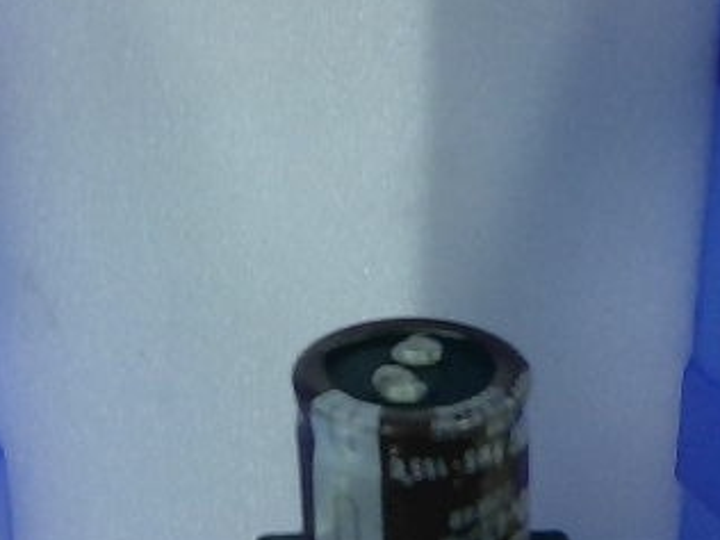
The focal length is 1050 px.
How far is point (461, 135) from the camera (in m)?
0.250
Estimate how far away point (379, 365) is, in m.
0.141
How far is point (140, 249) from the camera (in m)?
0.241
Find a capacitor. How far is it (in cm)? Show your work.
Pixel: (413, 436)
Endpoints: (308, 536), (527, 536)
Apparent size = 527 - 308 = 219 px
Physical size ≈ 2.8 cm
Depth = focal length × physical size / apparent size = 1050 × 2.8 / 219 = 13.4 cm
